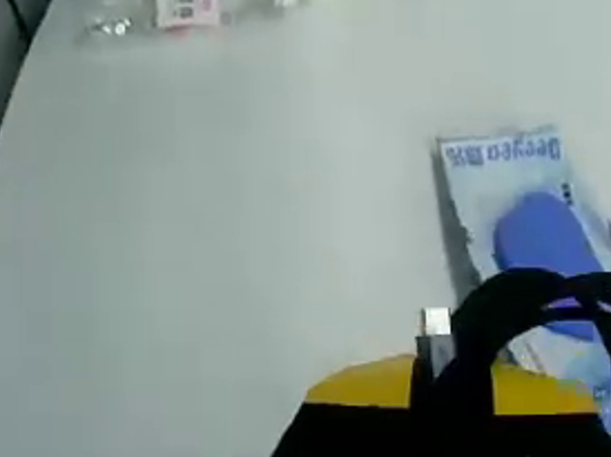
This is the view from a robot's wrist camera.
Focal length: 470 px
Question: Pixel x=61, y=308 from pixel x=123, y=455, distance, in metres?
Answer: 0.083

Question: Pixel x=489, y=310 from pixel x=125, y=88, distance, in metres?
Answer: 0.290

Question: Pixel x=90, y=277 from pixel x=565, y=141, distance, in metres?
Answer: 0.360

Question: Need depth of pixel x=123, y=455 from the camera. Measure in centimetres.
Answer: 20.3

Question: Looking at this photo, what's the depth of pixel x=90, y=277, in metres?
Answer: 0.246

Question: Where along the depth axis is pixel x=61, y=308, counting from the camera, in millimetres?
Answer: 235

